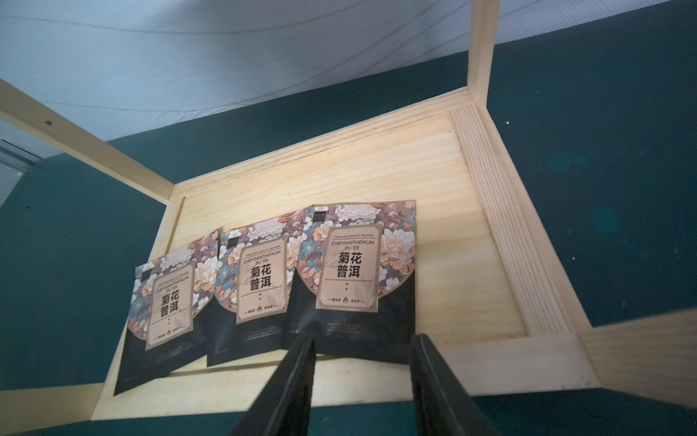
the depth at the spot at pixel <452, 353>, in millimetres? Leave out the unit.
120

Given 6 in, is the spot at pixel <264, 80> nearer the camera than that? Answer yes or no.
no

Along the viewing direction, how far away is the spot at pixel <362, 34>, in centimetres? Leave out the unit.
26.2

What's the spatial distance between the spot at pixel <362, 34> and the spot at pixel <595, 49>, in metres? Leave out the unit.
0.210

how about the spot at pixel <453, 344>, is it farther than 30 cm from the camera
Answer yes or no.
no

